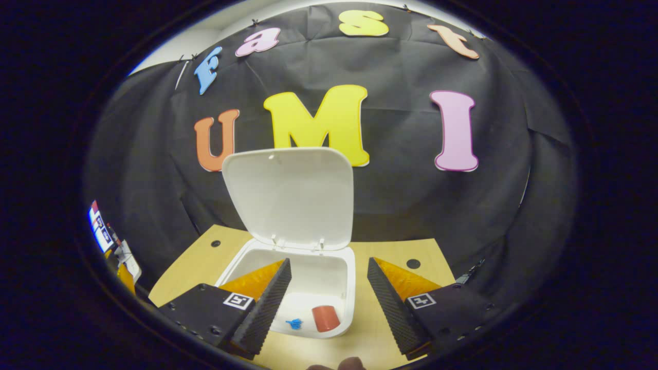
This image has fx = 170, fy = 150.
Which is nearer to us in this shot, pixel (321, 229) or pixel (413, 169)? pixel (321, 229)
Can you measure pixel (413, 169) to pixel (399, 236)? approximately 31.6 centimetres
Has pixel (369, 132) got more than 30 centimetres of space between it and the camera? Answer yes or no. yes
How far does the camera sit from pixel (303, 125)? approximately 47.6 centimetres
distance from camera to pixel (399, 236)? approximately 59.7 centimetres
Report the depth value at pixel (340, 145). approximately 48.0 centimetres
